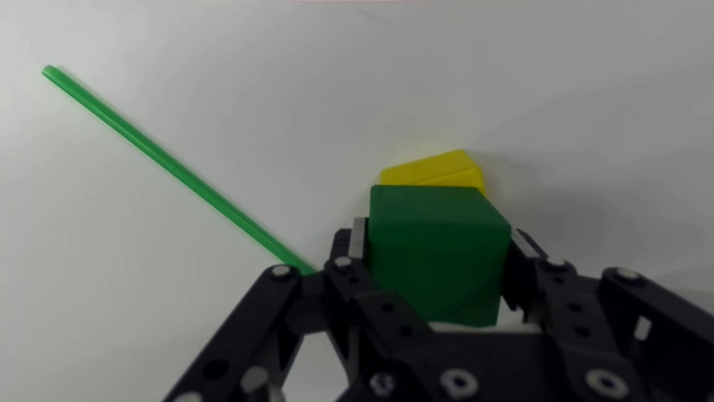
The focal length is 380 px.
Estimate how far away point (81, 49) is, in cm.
22.5
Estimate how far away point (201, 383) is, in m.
0.078
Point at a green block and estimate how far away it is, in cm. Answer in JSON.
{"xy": [438, 251], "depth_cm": 14.7}
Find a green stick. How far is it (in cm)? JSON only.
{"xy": [179, 171], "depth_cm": 23.9}
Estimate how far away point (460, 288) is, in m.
0.152
